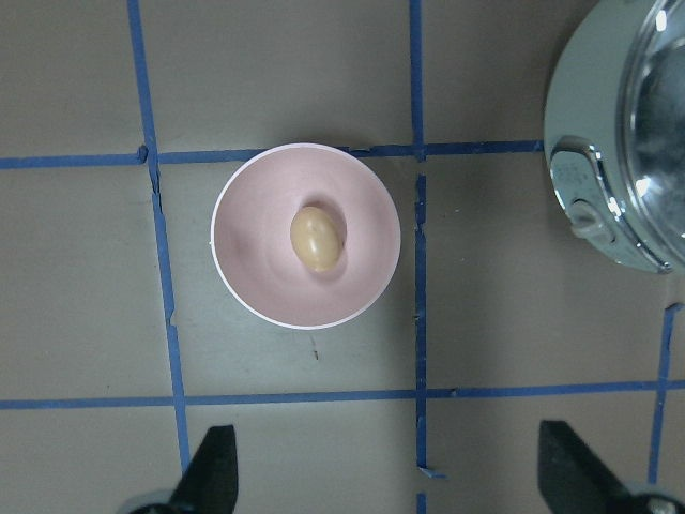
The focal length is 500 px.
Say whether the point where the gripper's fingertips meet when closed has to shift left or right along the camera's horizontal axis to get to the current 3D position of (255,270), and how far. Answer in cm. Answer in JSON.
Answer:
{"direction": "left", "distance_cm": 8.7}

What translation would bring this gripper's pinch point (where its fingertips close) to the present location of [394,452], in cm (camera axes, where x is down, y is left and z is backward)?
(13.3, -3.4, -32.3)

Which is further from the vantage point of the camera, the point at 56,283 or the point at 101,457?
the point at 101,457

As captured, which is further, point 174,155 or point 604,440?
point 604,440

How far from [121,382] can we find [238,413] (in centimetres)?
11.2

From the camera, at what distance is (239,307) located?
447 mm

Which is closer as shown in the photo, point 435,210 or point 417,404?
point 435,210

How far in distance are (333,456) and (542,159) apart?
33.7 centimetres

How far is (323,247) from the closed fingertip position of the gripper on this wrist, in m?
0.25

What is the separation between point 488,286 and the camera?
0.45 metres

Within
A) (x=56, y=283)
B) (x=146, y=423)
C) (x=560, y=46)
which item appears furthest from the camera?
(x=146, y=423)

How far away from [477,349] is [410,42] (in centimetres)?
27.6

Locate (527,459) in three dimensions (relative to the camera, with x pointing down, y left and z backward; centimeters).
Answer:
(20.2, -17.8, -48.9)

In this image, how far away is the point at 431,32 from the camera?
0.40 metres

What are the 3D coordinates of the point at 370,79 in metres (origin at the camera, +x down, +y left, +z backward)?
(-0.144, -0.019, -0.405)

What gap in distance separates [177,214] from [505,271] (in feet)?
0.96

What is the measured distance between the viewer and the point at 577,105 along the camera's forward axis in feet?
1.17

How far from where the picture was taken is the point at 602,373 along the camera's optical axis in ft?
1.54

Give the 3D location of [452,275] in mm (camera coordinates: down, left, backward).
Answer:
(18, -94, -444)

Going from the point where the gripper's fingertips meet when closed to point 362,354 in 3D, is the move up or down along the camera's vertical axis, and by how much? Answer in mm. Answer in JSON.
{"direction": "down", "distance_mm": 33}

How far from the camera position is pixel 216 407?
0.47 metres

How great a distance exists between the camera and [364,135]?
0.41 metres

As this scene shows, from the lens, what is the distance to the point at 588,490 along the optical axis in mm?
115

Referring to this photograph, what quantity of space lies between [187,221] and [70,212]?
0.10 m

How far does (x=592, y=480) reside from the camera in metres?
0.11

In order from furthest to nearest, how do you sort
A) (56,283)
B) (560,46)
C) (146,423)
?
(146,423), (56,283), (560,46)

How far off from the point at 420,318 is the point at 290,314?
12.3 cm
